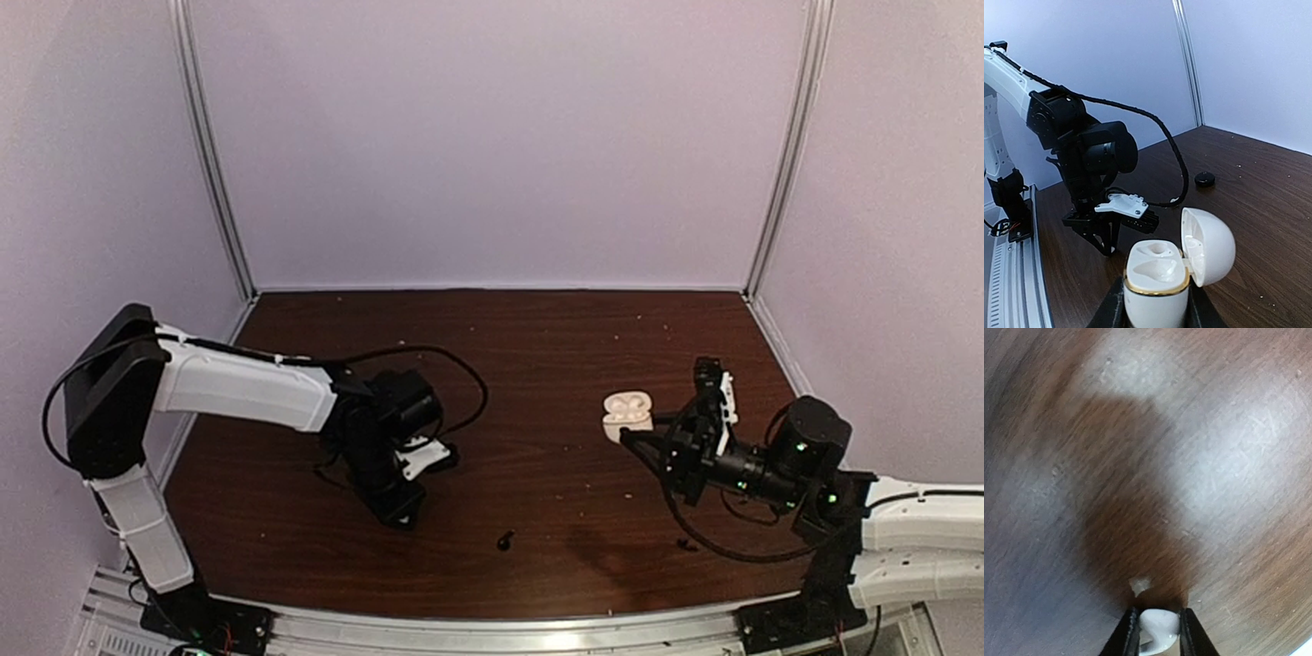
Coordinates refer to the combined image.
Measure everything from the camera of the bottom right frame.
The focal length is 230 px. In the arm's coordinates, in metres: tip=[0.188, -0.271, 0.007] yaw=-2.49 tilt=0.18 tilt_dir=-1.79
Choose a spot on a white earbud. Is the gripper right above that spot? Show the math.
White earbud: pixel (1160, 630)
Going straight down, the gripper lands at: (1159, 618)
Error right in the image ≈ 0.000 m
Error up in the image ≈ 0.000 m
Image right, in the arm's axes = (cos(yaw), sin(yaw)) = (cos(-2.49), sin(-2.49)) = (-0.795, -0.606)
Image up, in the arm's axes = (-sin(yaw), cos(yaw)) = (0.606, -0.795)
Move = error right · image right + error up · image up = 0.000 · (-0.795, -0.606) + 0.000 · (0.606, -0.795) = (0.000, 0.000) m
Goal = tip + move = (0.188, -0.271) + (0.000, 0.000) = (0.188, -0.271) m
Distance to move = √(0.000² + 0.000²) = 0.000 m
Lined up (within 0.02 m)? 0.000 < 0.02, so yes
